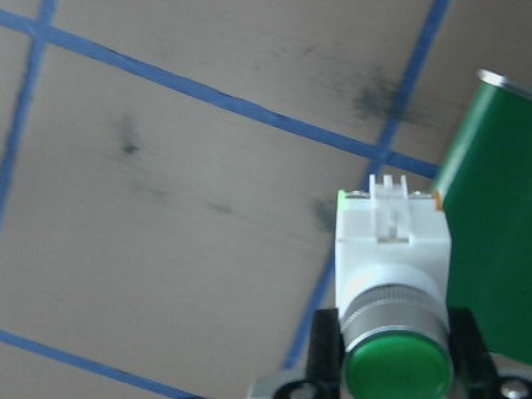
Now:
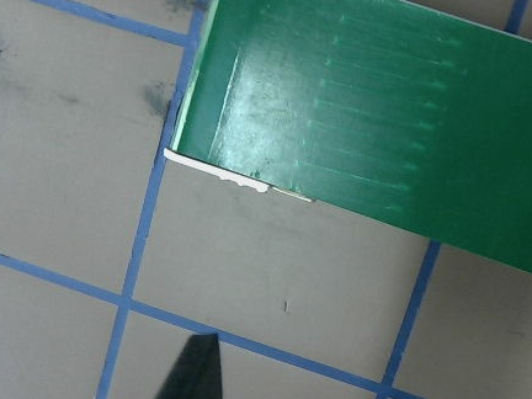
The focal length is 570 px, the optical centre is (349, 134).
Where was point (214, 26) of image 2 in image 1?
[464, 179]
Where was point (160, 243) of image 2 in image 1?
hidden
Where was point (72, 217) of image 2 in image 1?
[213, 337]
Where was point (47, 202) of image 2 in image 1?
[184, 320]
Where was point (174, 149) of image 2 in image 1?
hidden
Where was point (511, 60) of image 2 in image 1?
out of view
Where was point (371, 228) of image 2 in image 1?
out of view
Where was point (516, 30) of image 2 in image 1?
out of view
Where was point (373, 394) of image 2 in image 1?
out of view
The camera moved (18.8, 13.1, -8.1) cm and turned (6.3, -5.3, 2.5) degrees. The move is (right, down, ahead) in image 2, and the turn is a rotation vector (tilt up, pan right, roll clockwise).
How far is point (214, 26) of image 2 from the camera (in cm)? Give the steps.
In image 1: (464, 179)
Lens distortion: small
Without the rotation = (464, 179) rotated by (-6.3, 5.3, -2.5) degrees = (526, 238)
Parallax in x = 526 − 214 = 312 px
Pixels from centre = 526 − 349 = 177 px
Depth = (focal length × move right − pixels from centre × move ahead) ÷ parallax = (570 × 18.8 − 177 × (-8.1)) ÷ 312 = (10716 − (-1433.7)) ÷ 312 = 12149.7 ÷ 312 = 38.9 cm
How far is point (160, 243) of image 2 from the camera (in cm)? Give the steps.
In image 1: hidden, so can't triangulate
Estimated depth ≈ 49.2 cm
